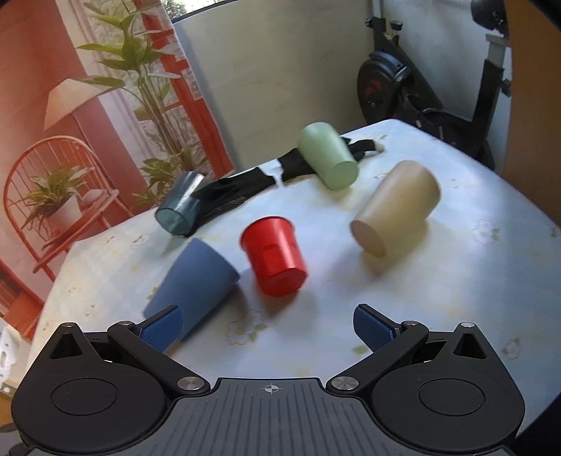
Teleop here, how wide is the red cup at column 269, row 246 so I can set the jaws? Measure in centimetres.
5.0cm
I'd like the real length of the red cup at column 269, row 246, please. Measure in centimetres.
8.3cm
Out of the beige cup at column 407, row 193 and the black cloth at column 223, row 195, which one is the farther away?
the black cloth
